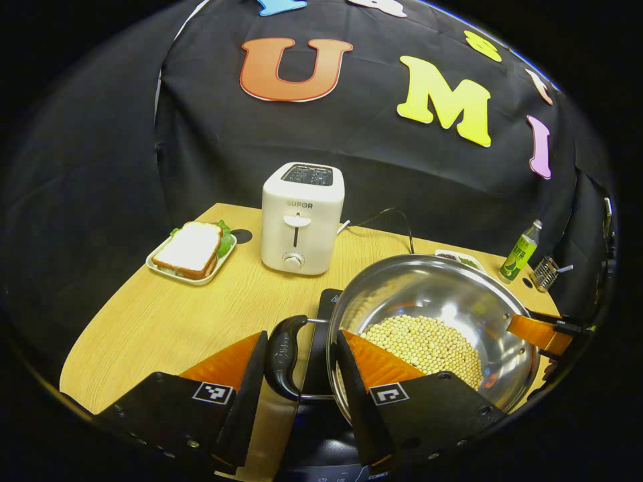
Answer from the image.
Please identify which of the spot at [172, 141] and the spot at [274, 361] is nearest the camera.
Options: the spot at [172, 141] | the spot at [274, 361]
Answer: the spot at [274, 361]
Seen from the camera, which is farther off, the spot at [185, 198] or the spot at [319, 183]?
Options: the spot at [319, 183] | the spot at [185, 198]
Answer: the spot at [185, 198]
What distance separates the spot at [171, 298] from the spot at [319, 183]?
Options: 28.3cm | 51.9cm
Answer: 28.3cm
